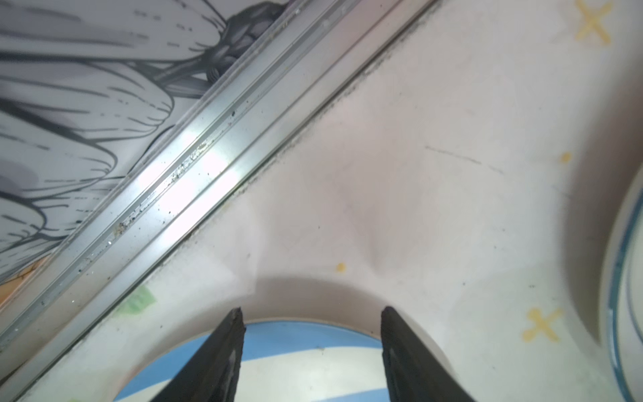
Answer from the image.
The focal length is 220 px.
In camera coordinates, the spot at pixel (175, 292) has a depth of 10.8 cm.
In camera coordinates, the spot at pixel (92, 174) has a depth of 11.8 cm.
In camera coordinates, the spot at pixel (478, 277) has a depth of 11.3 cm.
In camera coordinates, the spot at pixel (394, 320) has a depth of 8.3 cm.
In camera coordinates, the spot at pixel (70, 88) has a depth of 7.3 cm.
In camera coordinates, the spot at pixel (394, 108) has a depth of 9.9 cm.
